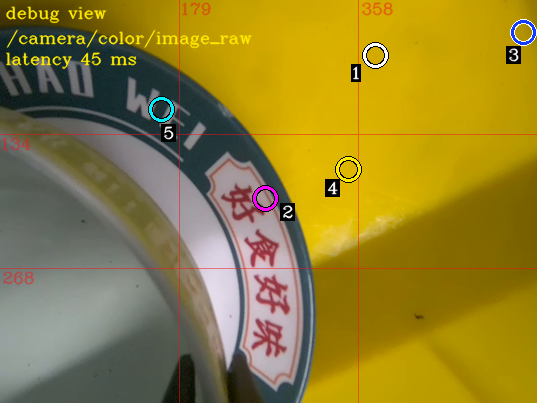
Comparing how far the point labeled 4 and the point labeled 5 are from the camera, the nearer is the point labeled 5.
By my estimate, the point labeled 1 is 6.1 inches from the camera.
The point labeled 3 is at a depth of 6.4 inches.
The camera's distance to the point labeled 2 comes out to 4.6 inches.
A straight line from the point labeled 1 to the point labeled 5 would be 4.0 inches long.
